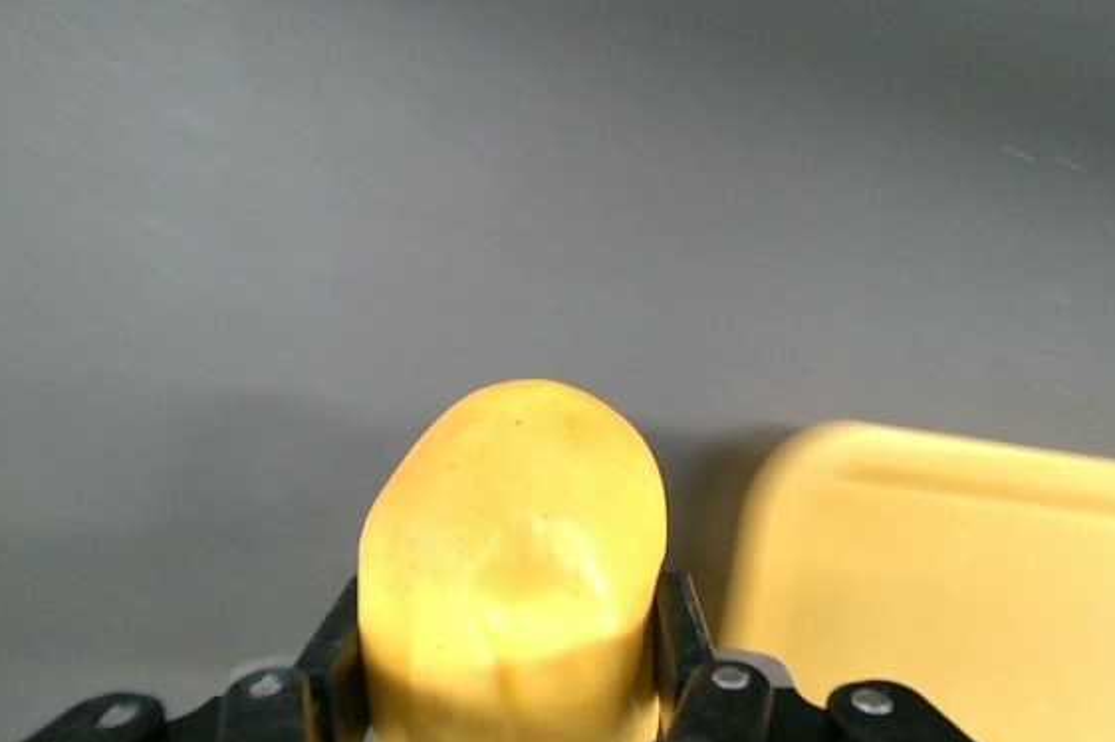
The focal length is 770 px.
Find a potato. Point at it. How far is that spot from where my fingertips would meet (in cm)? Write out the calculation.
Where the fingertips would meet: at (521, 646), depth ≈ 16.4 cm
Potato: at (510, 586), depth ≈ 12.6 cm
Forward = object depth - fingertip depth = 12.6 - 16.4 = -3.8 cm
Right of the fingertips ≈ 0.1 cm
Down from the fingertips ≈ -2.4 cm
Distance = √(forward² + right² + down²) = √((-3.8)² + 0.1² + (-2.4)²) = 4.5 cm
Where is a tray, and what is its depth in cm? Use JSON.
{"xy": [981, 606], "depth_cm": 29.6}
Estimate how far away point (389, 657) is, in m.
0.132
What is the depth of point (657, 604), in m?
0.145
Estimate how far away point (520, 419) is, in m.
0.141
